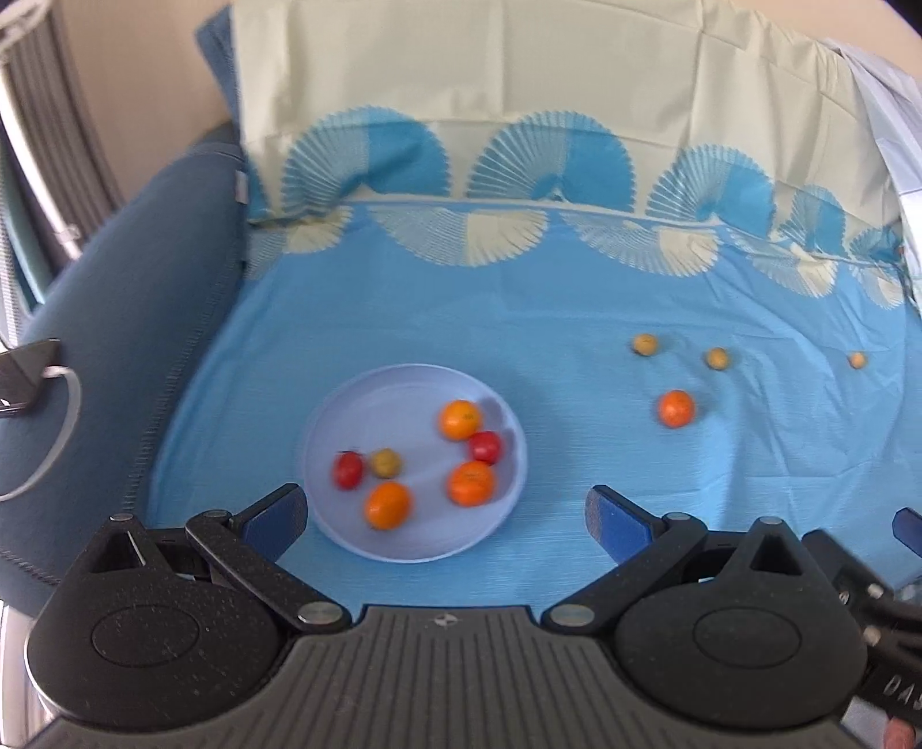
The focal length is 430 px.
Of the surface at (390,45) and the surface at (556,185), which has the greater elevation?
The surface at (390,45).
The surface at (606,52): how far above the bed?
Approximately 260 mm.
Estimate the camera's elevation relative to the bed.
Approximately 347 mm.
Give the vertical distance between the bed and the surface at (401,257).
Approximately 0 mm.
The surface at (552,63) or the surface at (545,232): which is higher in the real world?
The surface at (552,63).
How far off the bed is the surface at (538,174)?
Approximately 57 mm.
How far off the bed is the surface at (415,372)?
Approximately 16 mm.
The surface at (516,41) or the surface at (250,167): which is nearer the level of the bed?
The surface at (250,167).
